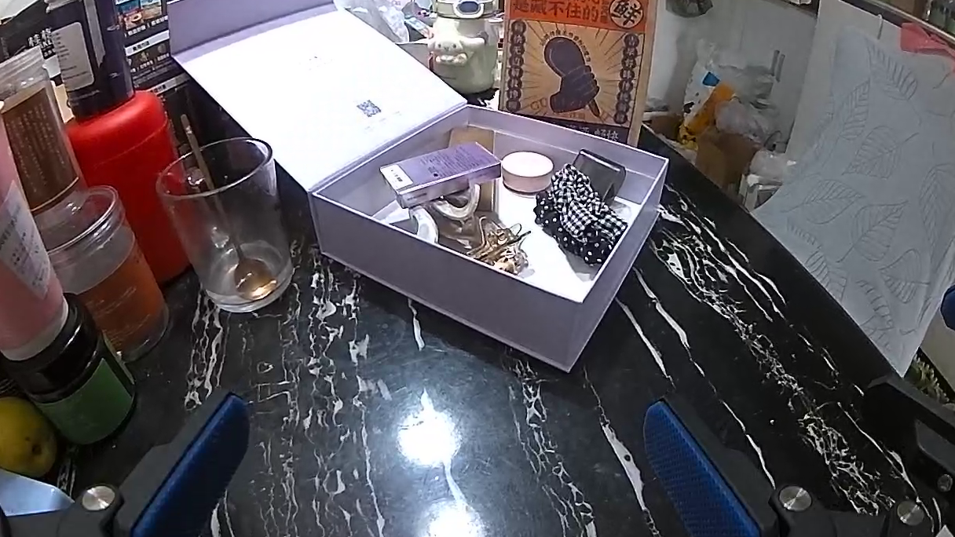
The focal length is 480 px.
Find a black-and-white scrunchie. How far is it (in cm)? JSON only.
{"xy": [586, 229], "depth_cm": 34.2}
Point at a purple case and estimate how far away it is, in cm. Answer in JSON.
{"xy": [442, 173], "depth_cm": 37.8}
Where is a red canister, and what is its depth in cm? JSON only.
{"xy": [123, 147], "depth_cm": 29.2}
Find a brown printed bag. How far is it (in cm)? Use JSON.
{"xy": [577, 5], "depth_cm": 40.5}
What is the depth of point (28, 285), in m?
0.188
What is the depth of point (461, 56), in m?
0.612
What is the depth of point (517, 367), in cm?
29.7
